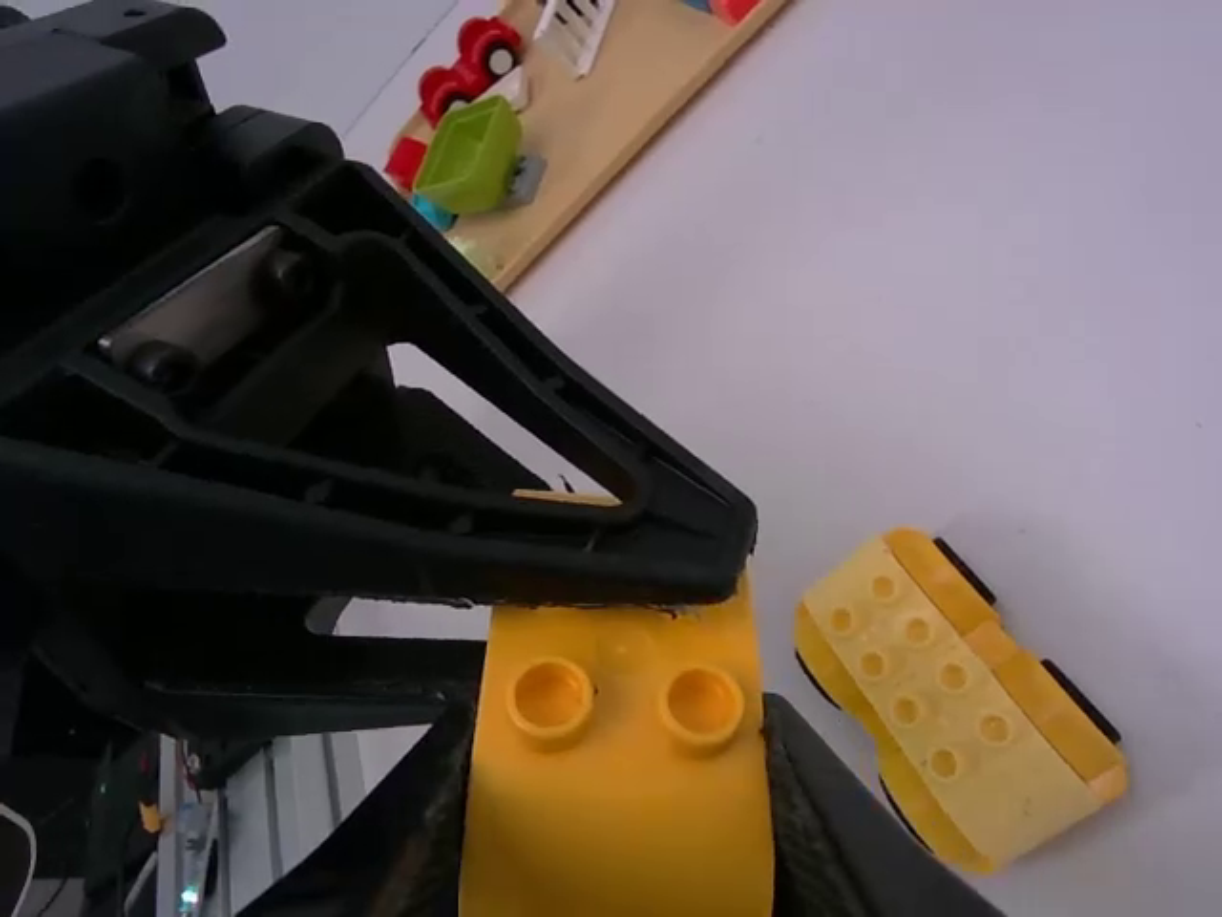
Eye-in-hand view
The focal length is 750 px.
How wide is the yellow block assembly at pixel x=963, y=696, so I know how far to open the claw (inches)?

2.1 inches

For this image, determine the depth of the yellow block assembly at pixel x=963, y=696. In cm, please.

19.9 centimetres

